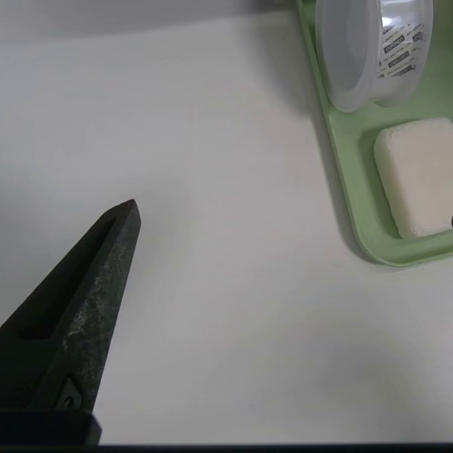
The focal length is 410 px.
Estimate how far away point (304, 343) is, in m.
0.298
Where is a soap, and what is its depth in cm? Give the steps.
Position in the image: (419, 156)
Edge pixels: (408, 123), (442, 230)
Size in pixels = sqrt((442 - 408)^2 + (230 - 123)^2) = 112 px
Actual size ≈ 8.3 cm
Distance = focal length * actual size / size in pixels = 410 * 8.3 / 112 = 30.4 cm
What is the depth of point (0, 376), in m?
0.065
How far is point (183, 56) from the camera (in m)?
0.318
